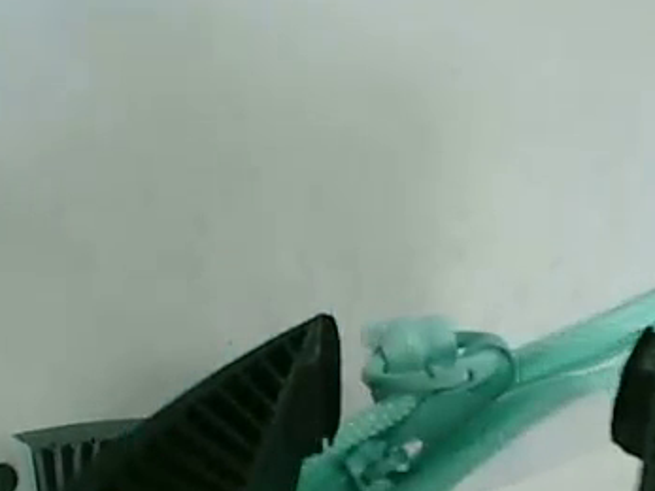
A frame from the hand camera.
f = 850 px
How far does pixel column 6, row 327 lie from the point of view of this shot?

36.1 centimetres

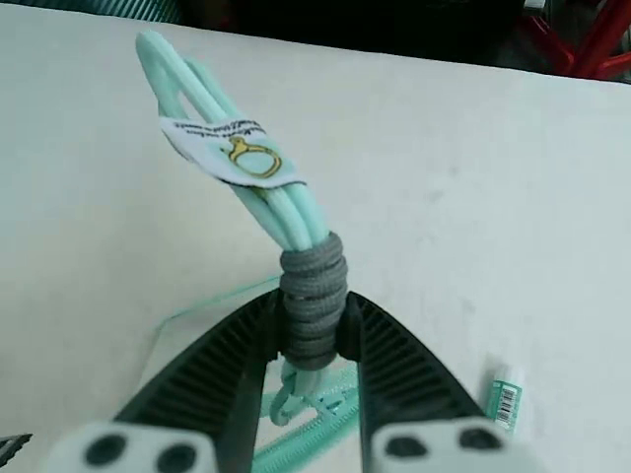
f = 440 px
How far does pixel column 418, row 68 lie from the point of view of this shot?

43.7 centimetres

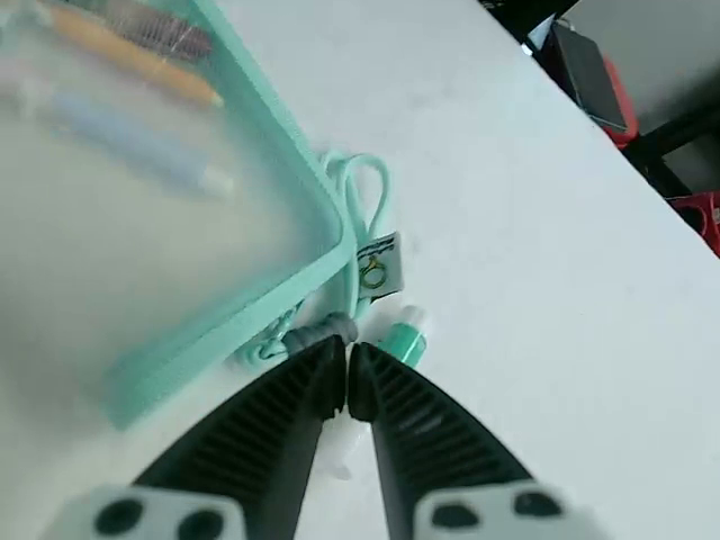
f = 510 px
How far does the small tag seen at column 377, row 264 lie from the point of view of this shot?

24.7 centimetres

